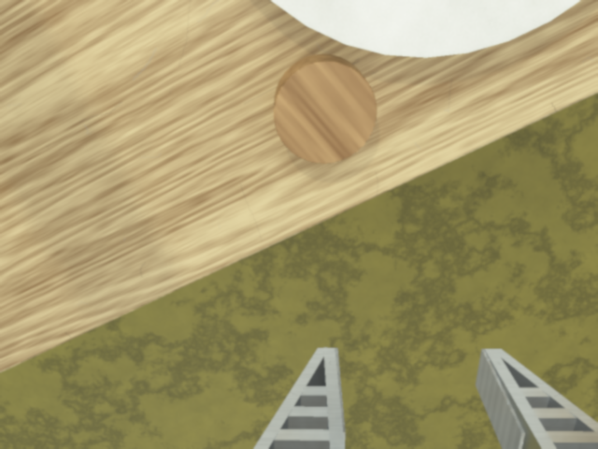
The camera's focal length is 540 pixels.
For my depth test, please say which of the spot at pixel (199, 296) and the cylinder at (324, 108) is the farther object.
spot at pixel (199, 296)
Which is at less depth: the spot at pixel (458, 118) or the spot at pixel (157, 352)?
spot at pixel (458, 118)
Compute the depth difference, the spot at pixel (192, 259) minus the spot at pixel (206, 79). (in centimeters) Roughly is fine. Just the number.
5
The spot at pixel (585, 232) is how far from the camera in centimeters? Roughly is fine. Just the number.
131
